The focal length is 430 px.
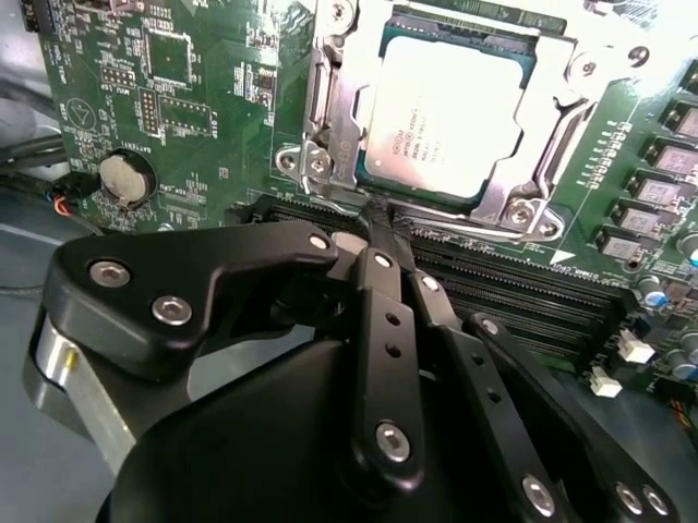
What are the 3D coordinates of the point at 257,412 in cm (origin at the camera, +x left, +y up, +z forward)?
(1.4, -2.3, 6.6)

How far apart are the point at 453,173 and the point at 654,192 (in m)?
0.06

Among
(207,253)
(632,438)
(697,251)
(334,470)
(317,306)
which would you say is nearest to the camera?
(334,470)

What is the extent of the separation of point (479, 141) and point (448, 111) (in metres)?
0.01

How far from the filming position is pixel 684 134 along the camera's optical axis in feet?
0.39

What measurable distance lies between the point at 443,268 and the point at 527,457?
0.10 meters

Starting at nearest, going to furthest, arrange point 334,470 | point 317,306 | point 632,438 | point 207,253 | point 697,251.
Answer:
point 334,470 → point 207,253 → point 317,306 → point 697,251 → point 632,438

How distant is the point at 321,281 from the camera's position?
0.354 feet

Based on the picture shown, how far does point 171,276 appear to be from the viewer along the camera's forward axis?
77mm

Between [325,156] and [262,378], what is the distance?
0.09 meters

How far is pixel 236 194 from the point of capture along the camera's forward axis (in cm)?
17.0

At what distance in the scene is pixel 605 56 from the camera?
0.11m

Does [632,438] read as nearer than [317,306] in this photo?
No

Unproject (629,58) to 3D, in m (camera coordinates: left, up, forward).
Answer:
(-0.076, 0.054, 0.115)

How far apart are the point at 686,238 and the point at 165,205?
19.1cm

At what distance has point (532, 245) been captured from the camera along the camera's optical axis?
15.3 centimetres

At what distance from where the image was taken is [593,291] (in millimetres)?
154

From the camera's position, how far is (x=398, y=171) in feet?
0.46

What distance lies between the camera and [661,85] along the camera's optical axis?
11.7 cm

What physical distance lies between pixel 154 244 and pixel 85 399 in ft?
0.10

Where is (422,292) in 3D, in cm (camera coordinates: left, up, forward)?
(-2.0, -0.9, 11.6)

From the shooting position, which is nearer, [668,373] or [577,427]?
[577,427]

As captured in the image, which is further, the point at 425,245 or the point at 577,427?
the point at 425,245
